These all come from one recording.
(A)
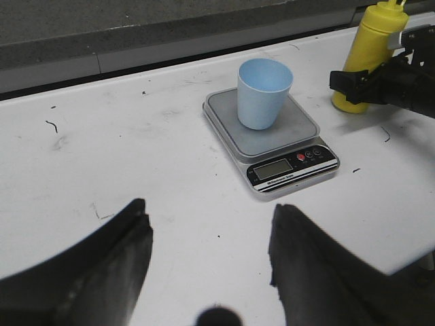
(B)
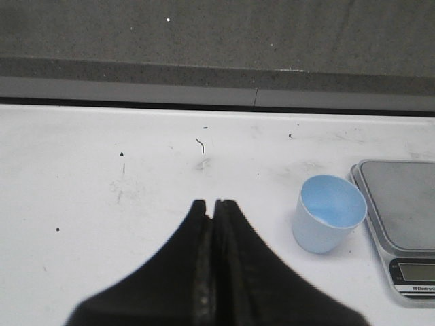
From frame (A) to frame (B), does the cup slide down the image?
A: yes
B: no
A: yes
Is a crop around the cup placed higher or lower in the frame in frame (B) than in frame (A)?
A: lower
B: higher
A: lower
